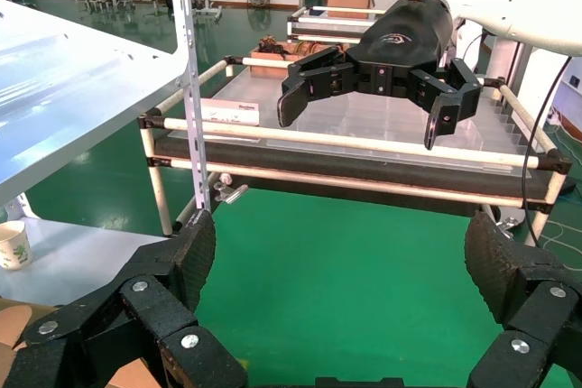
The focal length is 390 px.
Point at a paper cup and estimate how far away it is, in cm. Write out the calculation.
Pixel: (5, 237)
Edges: (0, 224), (11, 269)
Apparent size = sqrt((11 - 0)^2 + (269 - 224)^2) = 46 px
Real size ≈ 9.4 cm
Distance = focal length * real size / apparent size = 390 * 9.4 / 46 = 79.7 cm
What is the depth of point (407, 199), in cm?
99.4
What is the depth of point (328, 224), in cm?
74.4
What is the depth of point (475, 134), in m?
1.123
